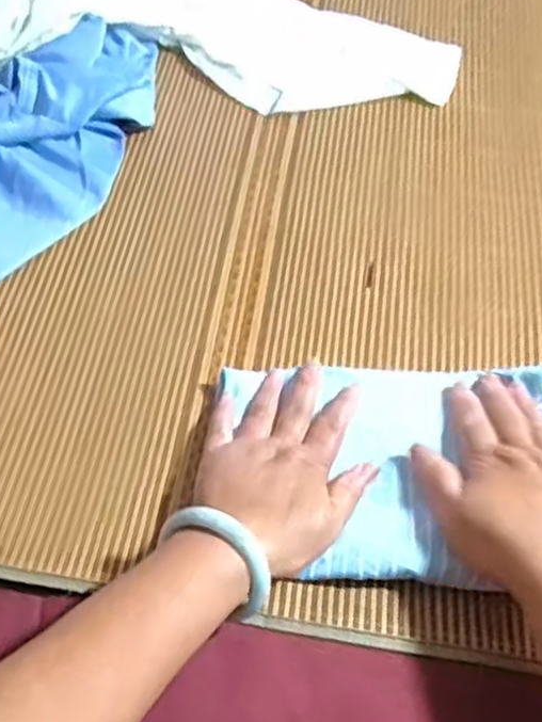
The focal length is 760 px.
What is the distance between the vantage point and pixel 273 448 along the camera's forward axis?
1.654 feet

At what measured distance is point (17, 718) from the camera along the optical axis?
1.047 feet

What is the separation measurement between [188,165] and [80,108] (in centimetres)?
11.3

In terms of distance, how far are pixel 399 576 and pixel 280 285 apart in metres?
0.275

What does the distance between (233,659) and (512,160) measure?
0.535 meters

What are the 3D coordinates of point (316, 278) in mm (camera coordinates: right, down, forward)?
(35, -64, 654)

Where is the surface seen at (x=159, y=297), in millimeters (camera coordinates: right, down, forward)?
(-94, -51, 637)

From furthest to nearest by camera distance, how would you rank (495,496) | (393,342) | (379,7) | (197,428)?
(379,7) > (393,342) > (197,428) > (495,496)

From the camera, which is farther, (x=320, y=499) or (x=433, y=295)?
(x=433, y=295)

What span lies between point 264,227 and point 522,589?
0.388 meters

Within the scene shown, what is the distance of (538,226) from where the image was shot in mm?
710

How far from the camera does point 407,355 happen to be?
60.1cm

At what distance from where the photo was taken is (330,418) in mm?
535

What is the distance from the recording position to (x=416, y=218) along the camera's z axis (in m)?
0.709

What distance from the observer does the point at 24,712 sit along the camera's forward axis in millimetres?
322

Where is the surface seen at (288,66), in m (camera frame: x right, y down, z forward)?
(0.013, -0.289, 0.831)

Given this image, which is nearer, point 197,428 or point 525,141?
point 197,428

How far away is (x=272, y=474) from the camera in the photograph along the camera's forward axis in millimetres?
478

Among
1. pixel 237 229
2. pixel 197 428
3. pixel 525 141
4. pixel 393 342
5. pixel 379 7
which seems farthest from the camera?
pixel 379 7

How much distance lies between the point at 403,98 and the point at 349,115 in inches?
2.36

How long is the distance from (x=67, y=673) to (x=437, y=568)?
242 mm

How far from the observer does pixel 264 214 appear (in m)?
0.695

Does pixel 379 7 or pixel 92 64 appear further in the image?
pixel 379 7
